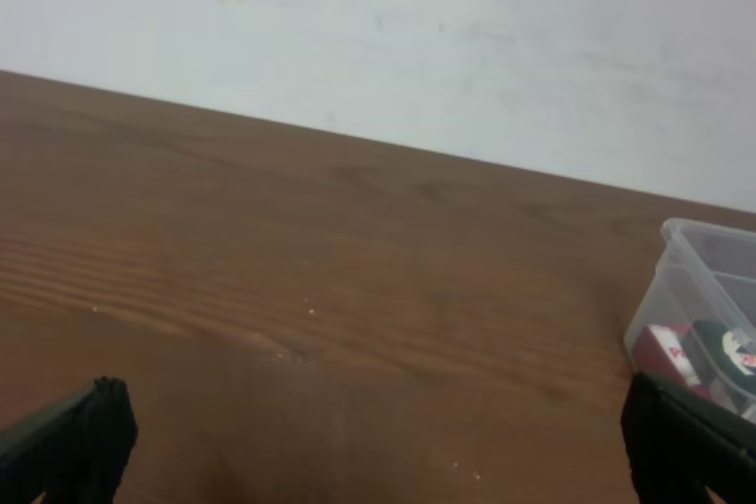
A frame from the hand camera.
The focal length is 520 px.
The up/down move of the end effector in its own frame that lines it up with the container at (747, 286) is 130 mm down.
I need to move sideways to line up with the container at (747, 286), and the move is 269 mm to the right.
